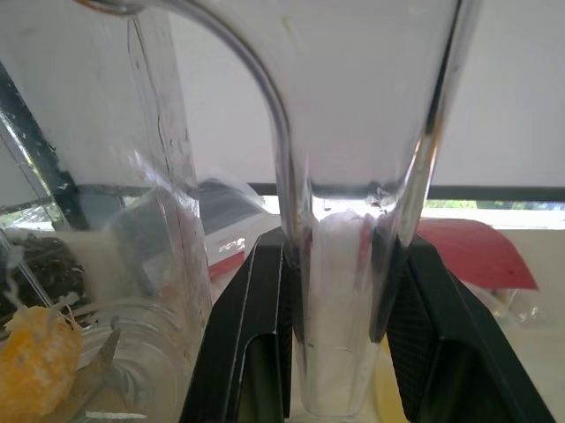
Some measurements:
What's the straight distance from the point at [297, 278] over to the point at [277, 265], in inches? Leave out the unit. 0.3
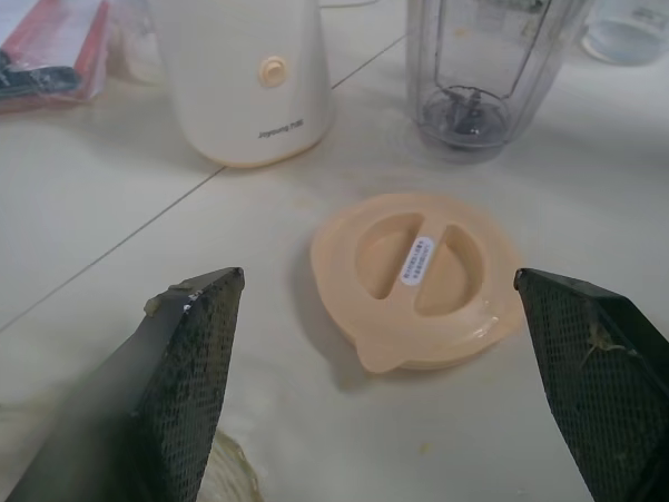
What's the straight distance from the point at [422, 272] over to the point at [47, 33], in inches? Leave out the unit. 17.0
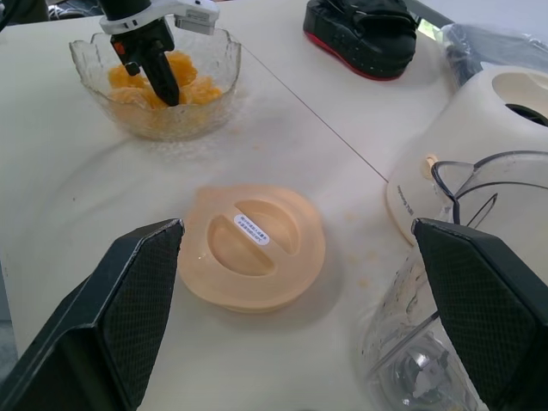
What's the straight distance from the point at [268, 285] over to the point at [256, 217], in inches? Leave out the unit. 2.8
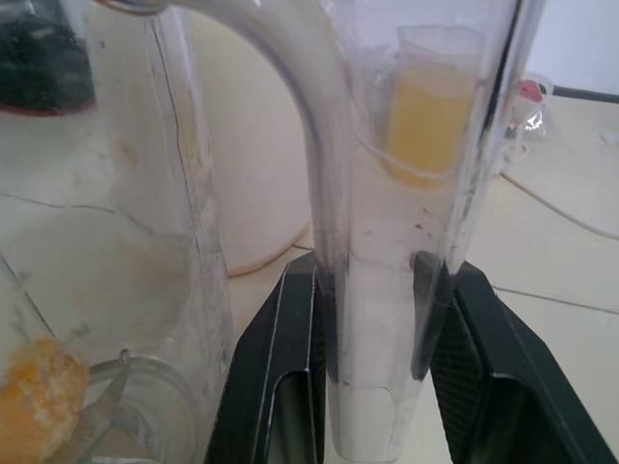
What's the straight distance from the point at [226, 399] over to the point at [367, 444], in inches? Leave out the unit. 2.3
